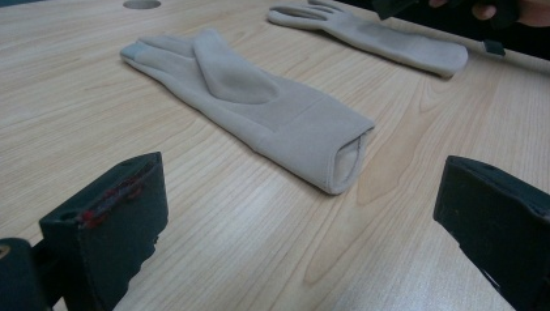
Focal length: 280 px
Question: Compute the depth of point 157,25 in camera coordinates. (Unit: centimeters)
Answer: 34.1 centimeters.

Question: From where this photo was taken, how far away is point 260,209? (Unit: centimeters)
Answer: 15.8 centimeters.

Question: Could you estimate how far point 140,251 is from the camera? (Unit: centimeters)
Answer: 7.5 centimeters.

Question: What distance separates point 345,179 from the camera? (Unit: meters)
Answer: 0.179 meters.

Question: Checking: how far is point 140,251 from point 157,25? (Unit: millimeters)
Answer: 341 millimeters.

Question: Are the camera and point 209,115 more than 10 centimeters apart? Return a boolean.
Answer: True

